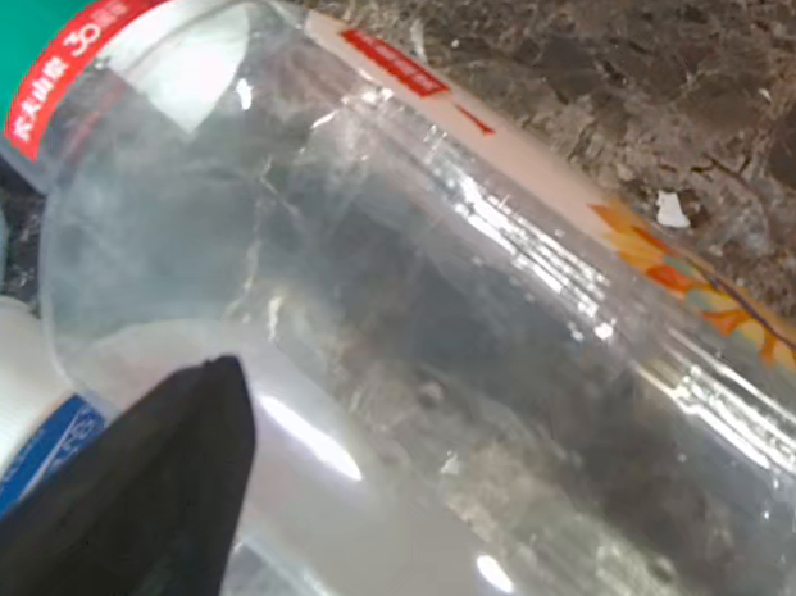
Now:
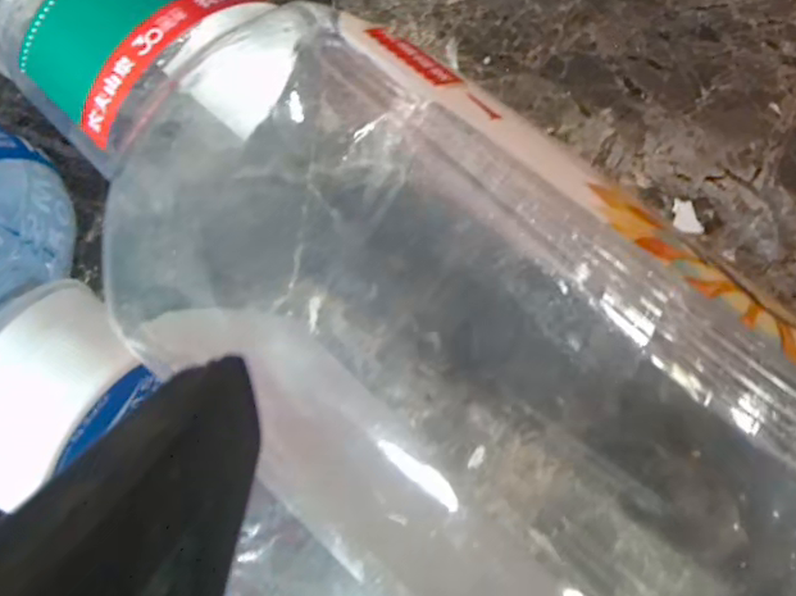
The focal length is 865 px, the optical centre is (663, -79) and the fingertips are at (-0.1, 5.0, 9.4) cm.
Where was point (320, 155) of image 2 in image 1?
[275, 147]
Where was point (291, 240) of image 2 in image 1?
[245, 237]
